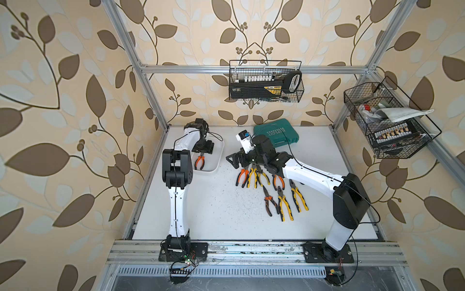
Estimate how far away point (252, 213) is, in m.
0.865
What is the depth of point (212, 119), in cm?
123.0
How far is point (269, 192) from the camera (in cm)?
93.2
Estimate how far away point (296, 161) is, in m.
0.599
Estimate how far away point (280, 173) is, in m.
0.615
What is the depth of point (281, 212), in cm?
85.3
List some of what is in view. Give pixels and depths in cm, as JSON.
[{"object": "orange handled long-nose pliers", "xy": [267, 198], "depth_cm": 90.3}]
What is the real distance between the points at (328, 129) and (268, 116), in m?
0.425
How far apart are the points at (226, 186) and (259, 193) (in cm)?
17.9
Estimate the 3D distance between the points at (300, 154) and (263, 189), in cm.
33.3
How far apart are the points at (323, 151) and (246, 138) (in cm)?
62.2
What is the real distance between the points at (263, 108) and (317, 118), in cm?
38.8
